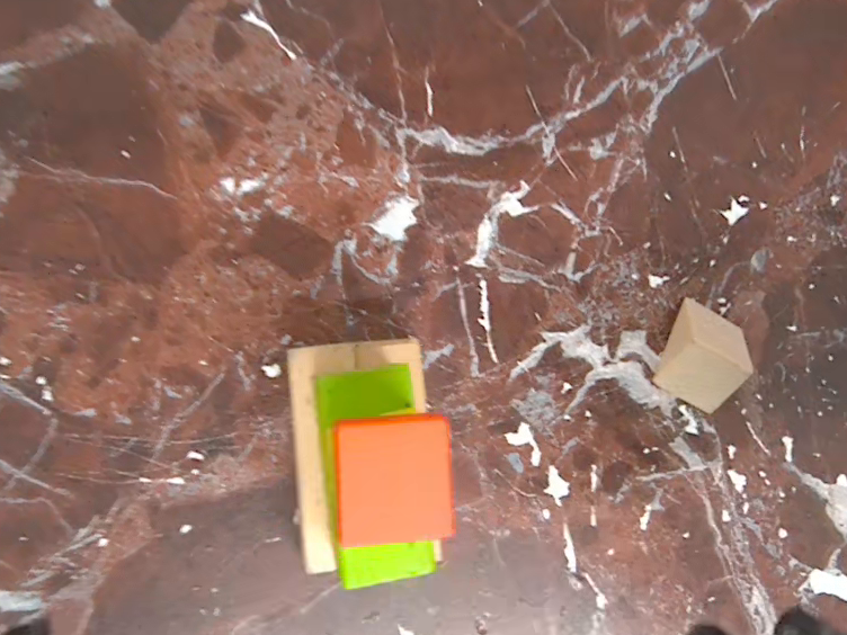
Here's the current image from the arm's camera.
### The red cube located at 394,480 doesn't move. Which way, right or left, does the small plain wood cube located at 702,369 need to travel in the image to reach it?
Left

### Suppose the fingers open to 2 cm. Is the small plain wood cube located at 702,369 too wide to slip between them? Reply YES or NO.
YES

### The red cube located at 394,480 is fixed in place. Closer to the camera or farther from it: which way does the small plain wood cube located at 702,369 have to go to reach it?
Closer

